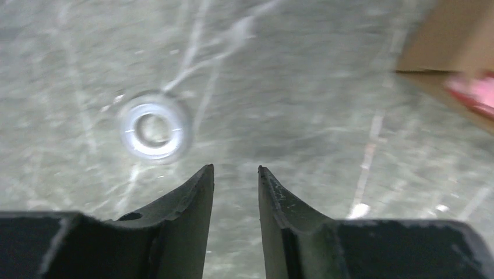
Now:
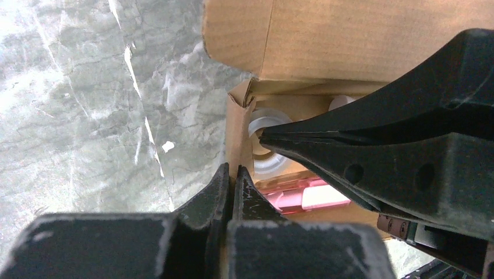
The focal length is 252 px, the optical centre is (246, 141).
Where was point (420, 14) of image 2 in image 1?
out of view
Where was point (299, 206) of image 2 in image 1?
out of view
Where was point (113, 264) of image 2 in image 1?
on the gripper
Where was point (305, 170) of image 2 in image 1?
out of view
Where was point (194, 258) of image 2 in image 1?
on the gripper
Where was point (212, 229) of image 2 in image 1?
on the gripper
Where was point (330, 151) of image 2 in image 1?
moved
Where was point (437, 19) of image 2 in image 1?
out of view
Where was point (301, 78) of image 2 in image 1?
out of view
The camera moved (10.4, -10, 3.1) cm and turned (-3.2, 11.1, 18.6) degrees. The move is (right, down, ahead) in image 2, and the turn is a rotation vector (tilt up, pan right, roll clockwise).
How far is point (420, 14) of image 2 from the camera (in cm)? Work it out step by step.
In image 1: out of view, so can't triangulate
Depth ≈ 11.6 cm
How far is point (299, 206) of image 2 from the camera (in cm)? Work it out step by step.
In image 1: out of view, so can't triangulate
Depth ≈ 17.9 cm
